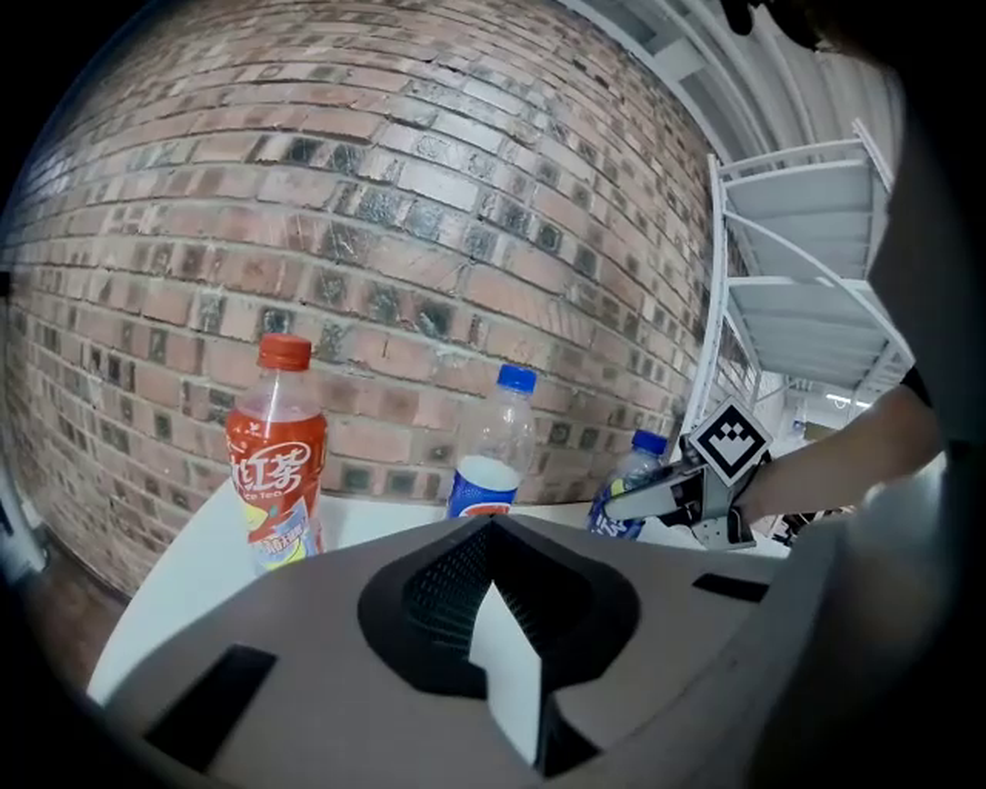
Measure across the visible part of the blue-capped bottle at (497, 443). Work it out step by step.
Actual size: about 6.1 cm
Opposite edges: (460, 438), (533, 449)
Apparent size = sqrt((533 - 460)^2 + (449 - 438)^2) = 74 px
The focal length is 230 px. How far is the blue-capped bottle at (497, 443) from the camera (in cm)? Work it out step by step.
Depth = focal length * actual size / apparent size = 230 * 6.1 / 74 = 19.0 cm
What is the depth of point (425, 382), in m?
0.304
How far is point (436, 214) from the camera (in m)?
0.263
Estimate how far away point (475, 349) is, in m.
0.321
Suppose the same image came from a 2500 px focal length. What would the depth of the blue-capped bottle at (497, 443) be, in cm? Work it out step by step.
Depth = focal length * actual size / apparent size = 2500 * 6.1 / 74 = 206.1 cm
